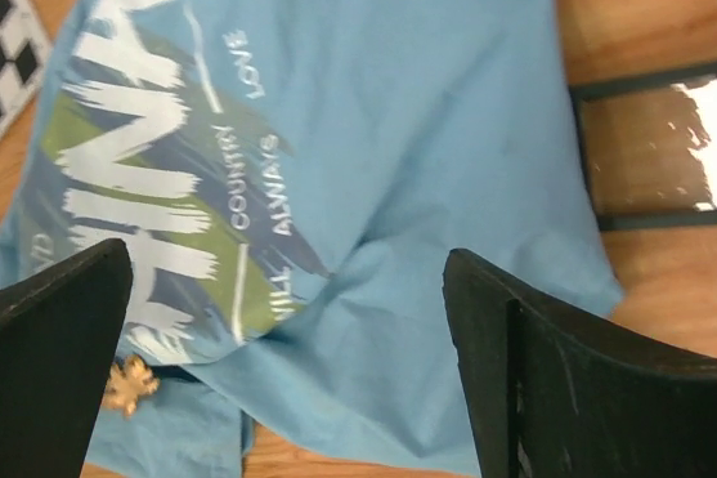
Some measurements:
Measured left/right from the fingertips, the black-framed plate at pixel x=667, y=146 sits 166 millimeters to the right.
From the lens, the black-framed plate is about 243 millimeters away.
The brooch lies to the gripper's left.
